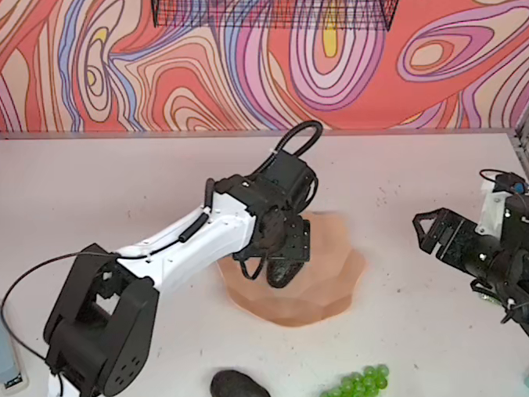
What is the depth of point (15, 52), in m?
1.12
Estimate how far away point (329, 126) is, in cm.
127.3
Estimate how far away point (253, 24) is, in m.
1.10
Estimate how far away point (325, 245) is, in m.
1.03
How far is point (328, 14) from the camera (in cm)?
108.1
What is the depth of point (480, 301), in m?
0.99
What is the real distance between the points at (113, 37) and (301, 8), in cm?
36.2
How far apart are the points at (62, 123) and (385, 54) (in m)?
0.70
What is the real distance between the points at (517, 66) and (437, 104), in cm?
17.0
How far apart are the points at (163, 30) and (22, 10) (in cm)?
25.8
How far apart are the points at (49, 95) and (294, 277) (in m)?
0.63
